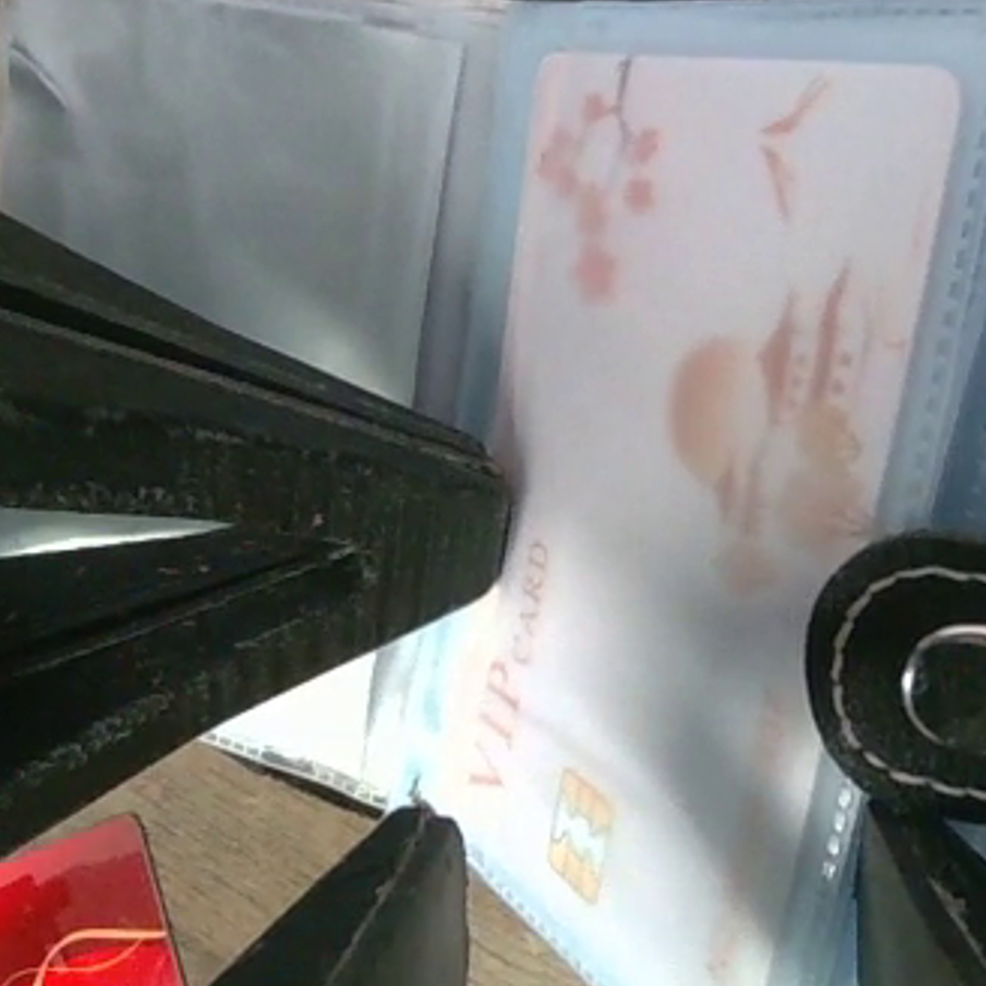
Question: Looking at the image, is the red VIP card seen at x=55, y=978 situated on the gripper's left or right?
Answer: left

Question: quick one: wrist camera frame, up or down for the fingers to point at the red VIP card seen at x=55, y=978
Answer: down

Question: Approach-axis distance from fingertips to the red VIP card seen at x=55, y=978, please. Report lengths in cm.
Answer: 7.1

